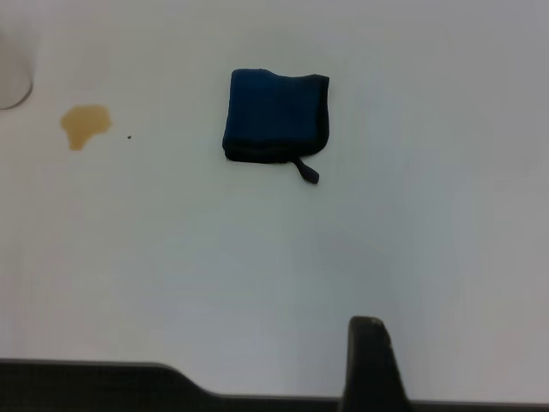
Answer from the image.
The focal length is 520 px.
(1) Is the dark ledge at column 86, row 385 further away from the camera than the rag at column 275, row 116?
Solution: No.
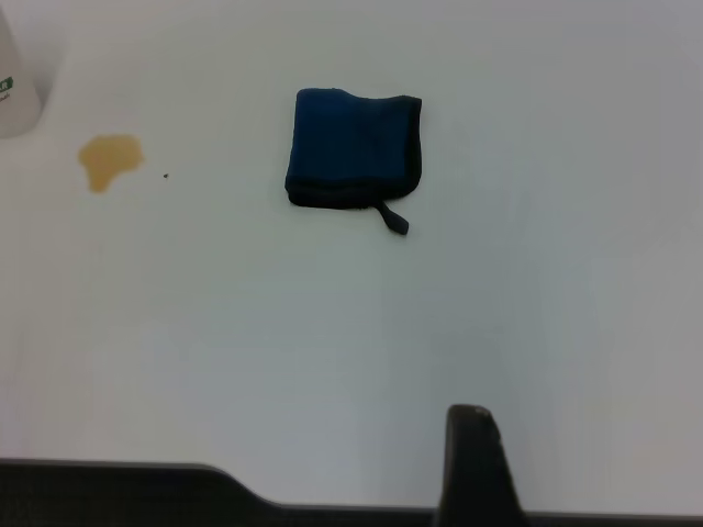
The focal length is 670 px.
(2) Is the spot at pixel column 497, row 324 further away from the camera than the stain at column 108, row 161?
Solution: No.
